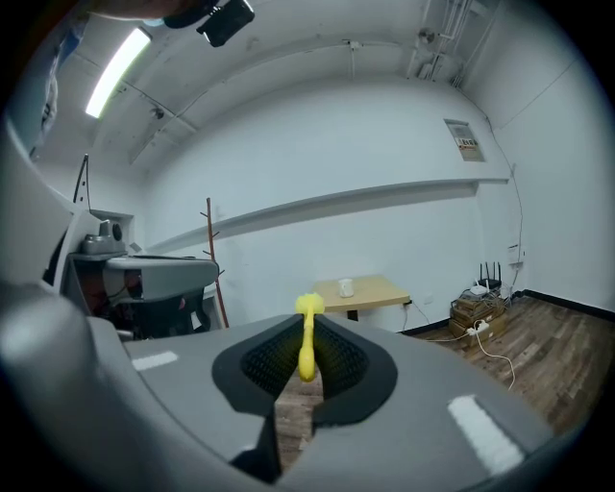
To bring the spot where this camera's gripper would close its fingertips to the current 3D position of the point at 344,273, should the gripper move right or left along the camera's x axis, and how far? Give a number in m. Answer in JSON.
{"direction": "right", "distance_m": 0.326}

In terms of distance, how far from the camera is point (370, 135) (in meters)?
1.067

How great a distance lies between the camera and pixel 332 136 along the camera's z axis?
113.4 centimetres

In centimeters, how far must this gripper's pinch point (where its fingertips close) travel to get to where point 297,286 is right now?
129.3

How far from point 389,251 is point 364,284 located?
1.461 ft

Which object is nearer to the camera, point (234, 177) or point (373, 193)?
point (373, 193)

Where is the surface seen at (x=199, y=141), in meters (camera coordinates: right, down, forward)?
(-1.526, -1.412, 1.489)

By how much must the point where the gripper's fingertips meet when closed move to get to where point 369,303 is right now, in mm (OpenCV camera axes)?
(312, 251, 561)

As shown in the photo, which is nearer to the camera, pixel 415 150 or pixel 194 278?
pixel 194 278

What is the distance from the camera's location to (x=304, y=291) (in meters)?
1.331

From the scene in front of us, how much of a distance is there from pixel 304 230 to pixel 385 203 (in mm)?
781

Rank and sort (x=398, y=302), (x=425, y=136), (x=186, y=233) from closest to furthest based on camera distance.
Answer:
(x=398, y=302) → (x=425, y=136) → (x=186, y=233)

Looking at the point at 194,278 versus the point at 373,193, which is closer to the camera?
the point at 194,278

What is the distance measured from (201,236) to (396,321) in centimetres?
237.8

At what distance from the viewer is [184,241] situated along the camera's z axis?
1.655m

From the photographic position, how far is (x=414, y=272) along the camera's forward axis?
3.724 ft

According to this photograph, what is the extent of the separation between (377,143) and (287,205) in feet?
3.189

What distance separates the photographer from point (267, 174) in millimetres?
1253

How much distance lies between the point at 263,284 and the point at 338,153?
1.431 meters

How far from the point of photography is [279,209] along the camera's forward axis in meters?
1.328

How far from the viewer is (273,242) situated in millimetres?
1386

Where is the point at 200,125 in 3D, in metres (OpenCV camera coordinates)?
(-1.594, -1.728, 1.475)

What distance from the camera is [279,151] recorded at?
123.3 cm

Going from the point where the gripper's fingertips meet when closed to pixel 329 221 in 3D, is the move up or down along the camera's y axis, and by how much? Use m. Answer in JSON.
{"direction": "up", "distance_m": 0.244}

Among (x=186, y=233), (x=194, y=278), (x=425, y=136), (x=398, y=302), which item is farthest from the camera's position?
(x=186, y=233)

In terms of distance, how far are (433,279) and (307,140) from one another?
1.750 meters

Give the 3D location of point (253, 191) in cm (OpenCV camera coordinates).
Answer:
(-52.5, -48.3, 127.9)
